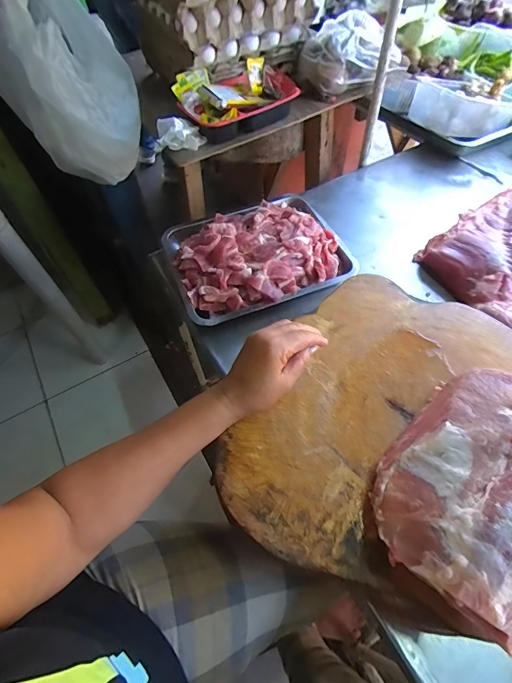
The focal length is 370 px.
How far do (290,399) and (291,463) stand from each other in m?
0.076

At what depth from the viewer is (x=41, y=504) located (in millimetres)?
345

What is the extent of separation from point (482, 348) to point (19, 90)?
0.884m

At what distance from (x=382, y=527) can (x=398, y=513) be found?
0.020m

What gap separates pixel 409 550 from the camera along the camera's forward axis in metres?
0.309

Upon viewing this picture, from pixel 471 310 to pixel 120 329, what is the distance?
1.292m

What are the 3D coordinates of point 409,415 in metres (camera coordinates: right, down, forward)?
(0.180, 0.086, 0.429)

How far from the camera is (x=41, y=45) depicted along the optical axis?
1.925 feet

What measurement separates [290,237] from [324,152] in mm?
363

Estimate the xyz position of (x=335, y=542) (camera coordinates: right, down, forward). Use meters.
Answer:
(0.078, 0.196, 0.359)

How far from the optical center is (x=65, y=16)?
2.138 feet

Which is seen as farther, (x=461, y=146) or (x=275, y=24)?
(x=461, y=146)

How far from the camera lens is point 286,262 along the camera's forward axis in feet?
2.010

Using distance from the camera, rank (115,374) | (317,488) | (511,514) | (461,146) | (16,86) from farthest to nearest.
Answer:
(115,374) → (461,146) → (16,86) → (317,488) → (511,514)

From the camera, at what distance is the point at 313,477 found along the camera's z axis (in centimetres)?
39.4

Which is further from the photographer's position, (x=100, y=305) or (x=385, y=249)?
(x=100, y=305)

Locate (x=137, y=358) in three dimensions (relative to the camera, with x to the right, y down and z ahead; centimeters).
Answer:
(-44.3, 6.4, 137.7)

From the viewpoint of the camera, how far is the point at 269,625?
44.4 centimetres

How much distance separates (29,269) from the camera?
99.4cm

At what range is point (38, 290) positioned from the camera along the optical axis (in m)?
1.056

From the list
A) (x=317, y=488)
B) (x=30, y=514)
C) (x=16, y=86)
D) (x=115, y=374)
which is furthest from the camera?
(x=115, y=374)

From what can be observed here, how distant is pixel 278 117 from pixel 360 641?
3.505 feet

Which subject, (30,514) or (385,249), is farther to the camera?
(385,249)
